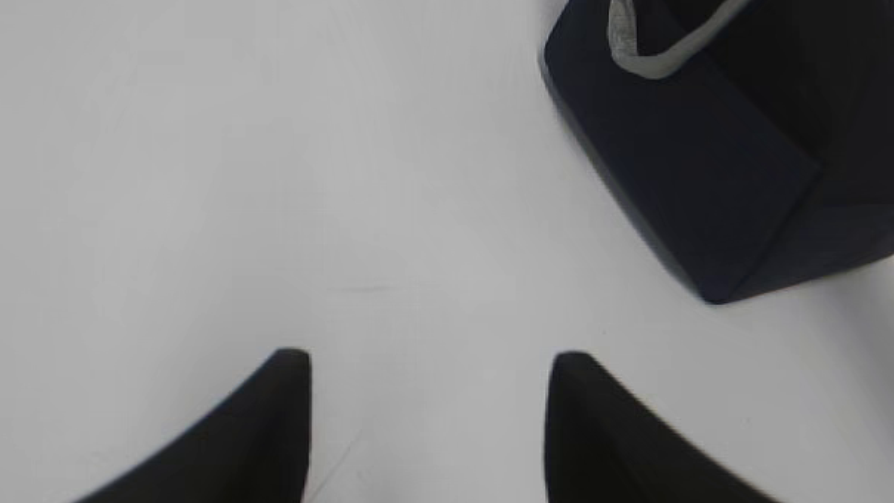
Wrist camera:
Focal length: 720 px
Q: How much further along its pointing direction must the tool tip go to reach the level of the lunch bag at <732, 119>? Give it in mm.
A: approximately 267 mm
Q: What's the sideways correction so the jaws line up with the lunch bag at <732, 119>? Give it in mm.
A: right 155 mm
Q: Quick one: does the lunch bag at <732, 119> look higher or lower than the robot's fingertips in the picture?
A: higher
